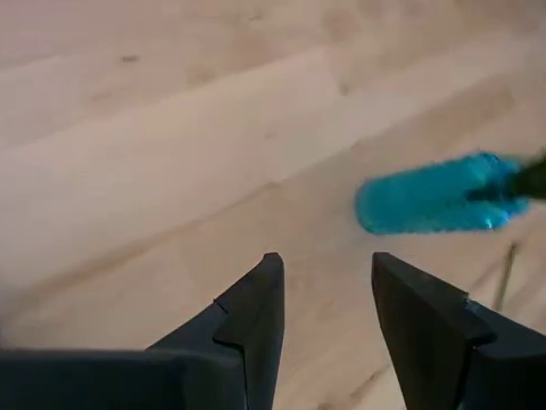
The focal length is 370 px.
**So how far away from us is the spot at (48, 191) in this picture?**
238 millimetres

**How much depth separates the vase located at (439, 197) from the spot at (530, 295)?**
173 millimetres

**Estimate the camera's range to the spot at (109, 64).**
260 millimetres

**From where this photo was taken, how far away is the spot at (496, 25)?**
446 millimetres

